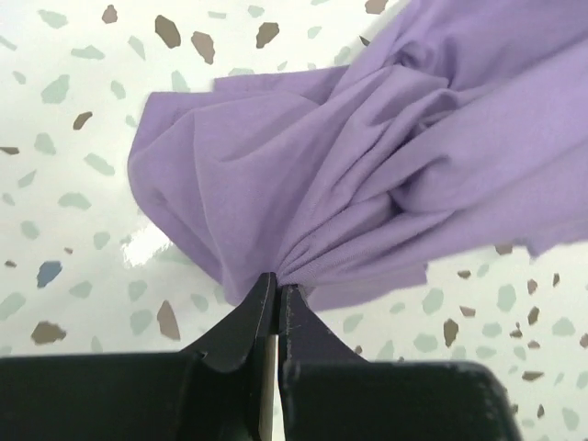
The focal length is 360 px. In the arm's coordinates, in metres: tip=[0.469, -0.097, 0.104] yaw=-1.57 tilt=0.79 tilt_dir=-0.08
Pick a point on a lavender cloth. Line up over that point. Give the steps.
Lavender cloth: pixel (337, 178)
Where the gripper would land: (276, 266)
Gap right in the image ~ 0.028 m
Gap up in the image ~ 0.044 m
Image right, in the arm's axes = (cos(yaw), sin(yaw)) = (cos(-1.57), sin(-1.57)) = (0.001, -1.000)
Image up, in the arm's axes = (-sin(yaw), cos(yaw)) = (1.000, 0.001)
Move = gap right * image right + gap up * image up = 0.028 * (0.001, -1.000) + 0.044 * (1.000, 0.001) = (0.044, -0.028) m
Goal = tip + move = (0.469, -0.097) + (0.044, -0.028) = (0.513, -0.125) m
Distance to move = sqrt(0.044**2 + (-0.028)**2) = 0.052 m
Already lined up (within 0.02 m)? 0.052 >= 0.02, so no
